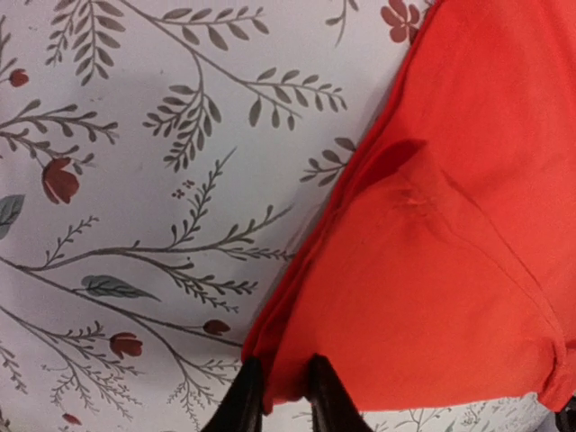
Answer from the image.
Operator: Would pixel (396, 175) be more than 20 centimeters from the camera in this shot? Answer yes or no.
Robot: no
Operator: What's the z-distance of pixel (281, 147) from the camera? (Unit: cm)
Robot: Estimated at 8.4 centimeters.
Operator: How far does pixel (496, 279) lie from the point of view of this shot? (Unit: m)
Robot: Close to 0.133 meters.
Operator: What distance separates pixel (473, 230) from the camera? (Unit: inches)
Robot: 4.6 inches from the camera.
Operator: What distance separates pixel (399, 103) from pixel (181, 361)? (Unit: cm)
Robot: ~11.3 centimeters
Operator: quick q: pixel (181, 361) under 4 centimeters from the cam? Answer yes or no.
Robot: no
